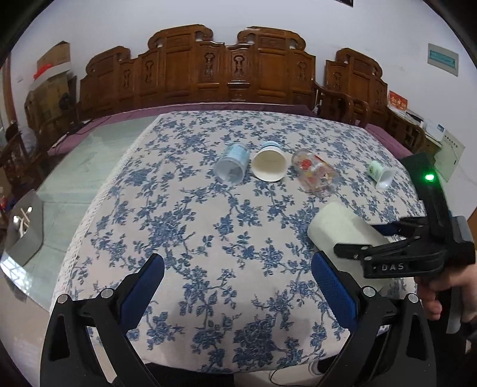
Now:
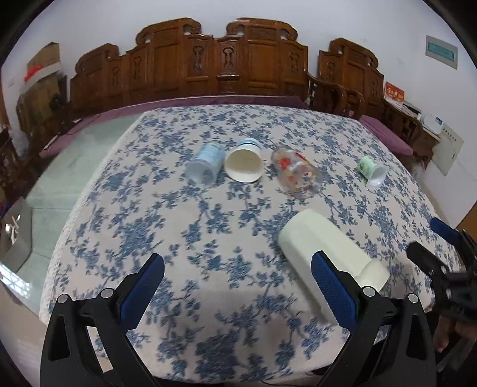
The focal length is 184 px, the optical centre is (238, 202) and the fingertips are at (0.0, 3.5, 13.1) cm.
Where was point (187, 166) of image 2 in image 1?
[215, 164]
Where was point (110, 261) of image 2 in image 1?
[139, 252]
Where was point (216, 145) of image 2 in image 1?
[242, 146]
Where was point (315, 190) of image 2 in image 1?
[331, 190]
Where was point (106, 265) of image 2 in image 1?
[134, 256]
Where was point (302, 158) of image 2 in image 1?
[321, 160]
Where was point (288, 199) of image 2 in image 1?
[309, 197]
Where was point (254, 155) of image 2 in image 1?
[279, 156]
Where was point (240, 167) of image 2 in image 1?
[265, 167]
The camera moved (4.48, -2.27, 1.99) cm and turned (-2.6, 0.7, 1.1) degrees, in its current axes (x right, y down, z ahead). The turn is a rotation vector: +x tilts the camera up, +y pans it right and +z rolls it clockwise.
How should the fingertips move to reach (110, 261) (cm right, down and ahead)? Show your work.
In image 1: (139, 252)
Lens distortion: too large to triangulate
Depth ≈ 22.2 cm
Right of the camera ≈ -19.6 cm
Down from the camera ≈ 9.1 cm
Offset = (right, down, depth) − fingertips = (-19.6, 9.1, 22.2) − (0.0, 3.5, 13.1) = (-19.6, 5.6, 9.1) cm
Between the fingers? no
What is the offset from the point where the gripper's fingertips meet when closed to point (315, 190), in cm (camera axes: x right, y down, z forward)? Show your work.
In image 1: (331, 190)
Lens distortion: too large to triangulate
Depth ≈ 34.2 cm
Right of the camera ≈ 15.3 cm
Down from the camera ≈ -2.4 cm
Offset = (right, down, depth) − fingertips = (15.3, -2.4, 34.2) − (0.0, 3.5, 13.1) = (15.3, -5.9, 21.1) cm
Between the fingers? no
